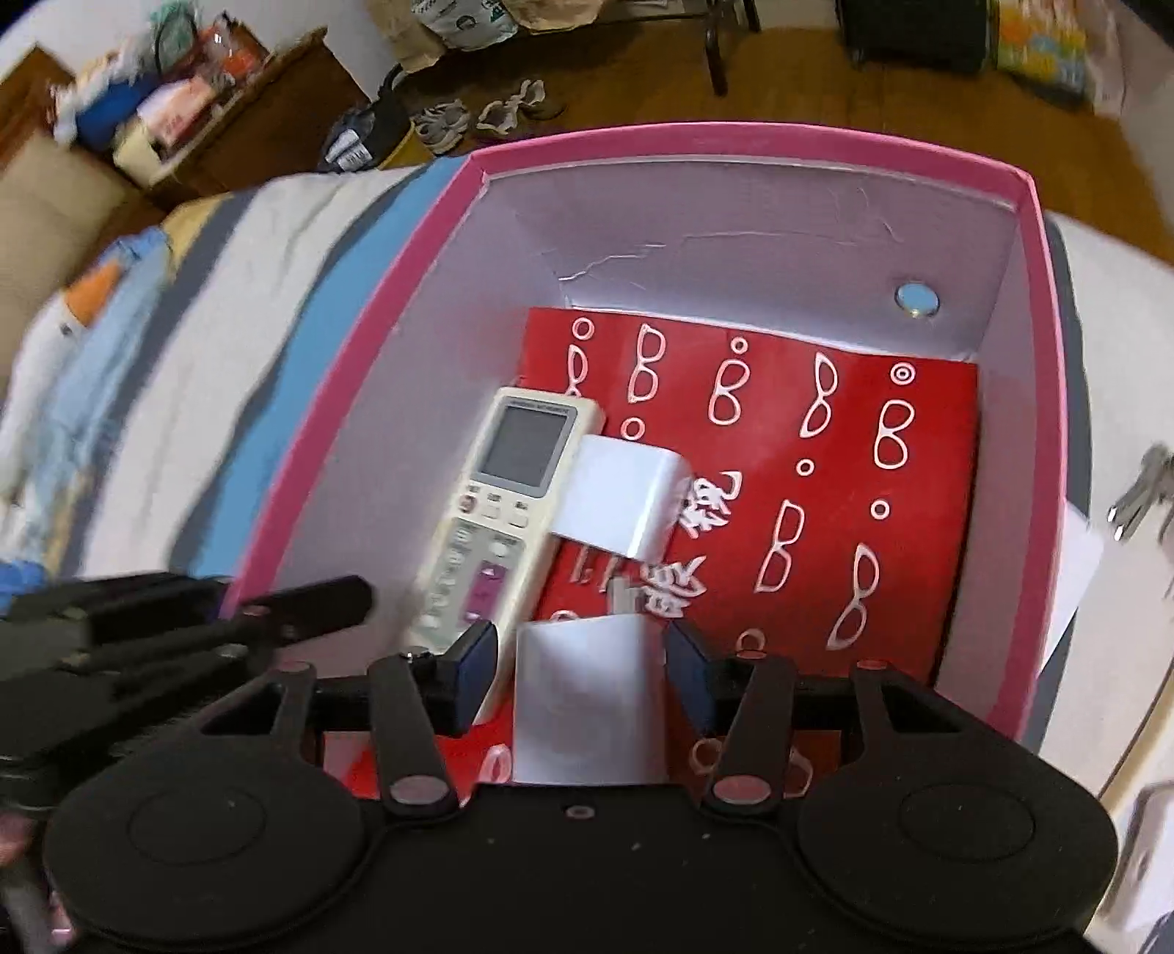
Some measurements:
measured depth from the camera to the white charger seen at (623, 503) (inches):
7.5
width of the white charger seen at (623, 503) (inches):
1.7
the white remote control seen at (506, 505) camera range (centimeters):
21.4
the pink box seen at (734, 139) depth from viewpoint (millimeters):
139
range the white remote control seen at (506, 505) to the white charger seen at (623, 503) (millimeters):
50
